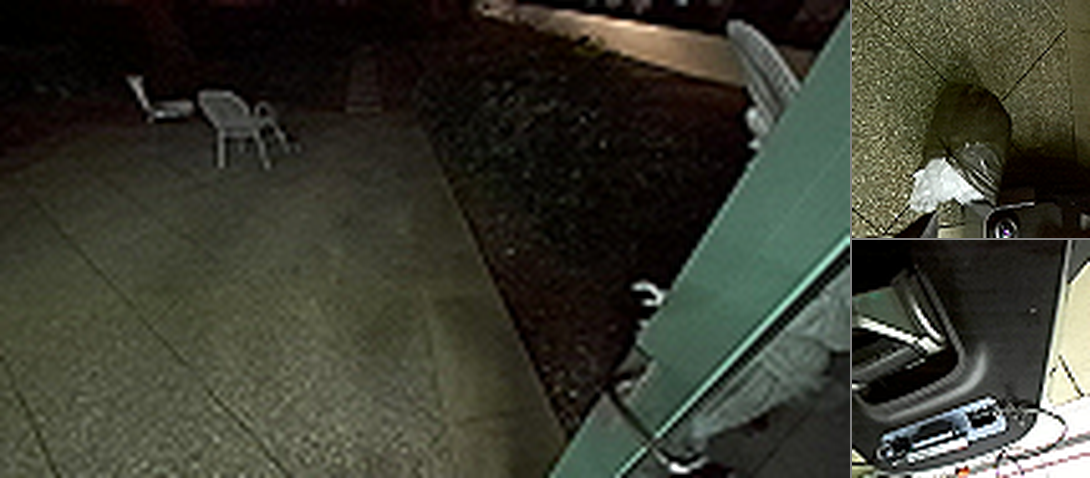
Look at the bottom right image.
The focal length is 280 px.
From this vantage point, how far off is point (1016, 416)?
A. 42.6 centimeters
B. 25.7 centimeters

A

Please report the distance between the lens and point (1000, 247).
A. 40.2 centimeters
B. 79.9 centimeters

A

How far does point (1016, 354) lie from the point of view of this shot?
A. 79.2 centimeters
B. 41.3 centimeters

B

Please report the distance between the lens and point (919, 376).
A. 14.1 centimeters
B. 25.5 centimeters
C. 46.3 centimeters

C

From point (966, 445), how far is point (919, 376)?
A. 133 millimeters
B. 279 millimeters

A

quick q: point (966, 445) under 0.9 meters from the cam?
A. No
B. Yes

B

